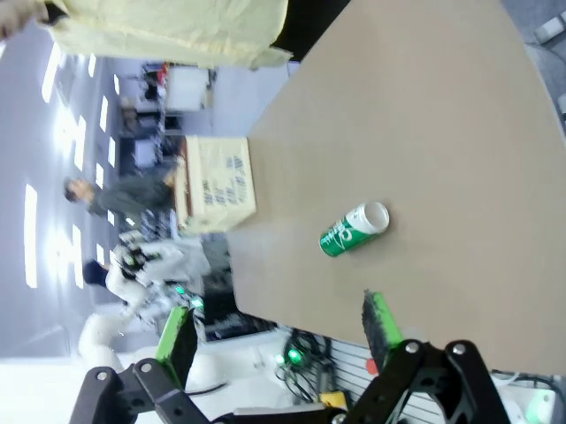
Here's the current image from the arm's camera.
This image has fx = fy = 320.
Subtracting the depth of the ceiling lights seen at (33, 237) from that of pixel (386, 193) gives -2.315 metres.
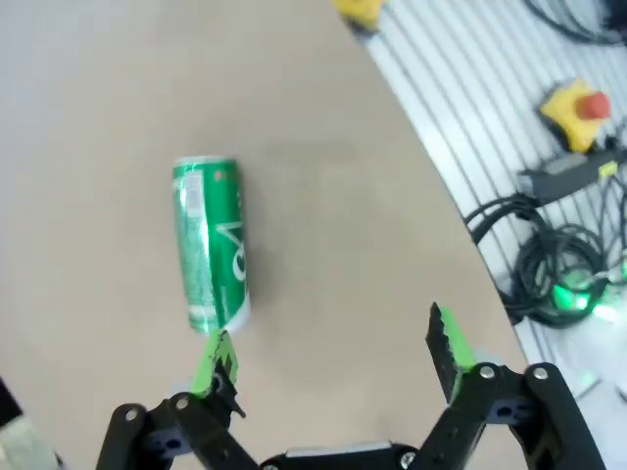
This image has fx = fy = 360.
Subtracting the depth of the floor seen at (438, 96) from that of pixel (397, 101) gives -0.129 metres.
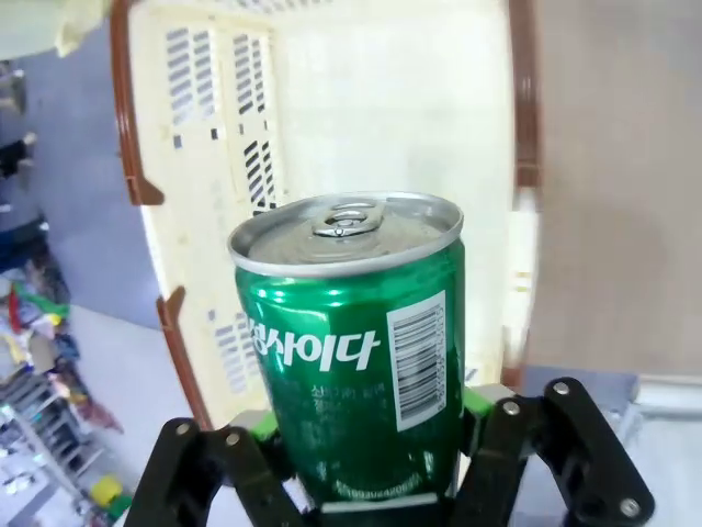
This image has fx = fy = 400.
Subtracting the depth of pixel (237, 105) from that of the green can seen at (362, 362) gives -0.247 metres.
